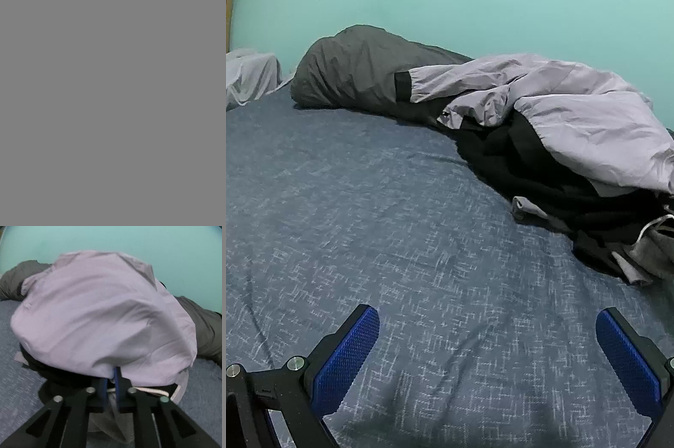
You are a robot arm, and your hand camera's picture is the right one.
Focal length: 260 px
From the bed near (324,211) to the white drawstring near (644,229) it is 18 inches.
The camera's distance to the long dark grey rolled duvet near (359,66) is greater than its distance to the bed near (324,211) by 9 inches.
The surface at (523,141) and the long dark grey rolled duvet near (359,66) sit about 19 inches from each other.
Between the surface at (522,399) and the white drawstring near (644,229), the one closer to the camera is the surface at (522,399).
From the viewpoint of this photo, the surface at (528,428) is 6 inches away.
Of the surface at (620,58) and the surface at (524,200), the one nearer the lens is the surface at (524,200).
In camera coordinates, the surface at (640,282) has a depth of 13 inches.
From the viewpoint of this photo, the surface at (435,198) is 15 inches away.
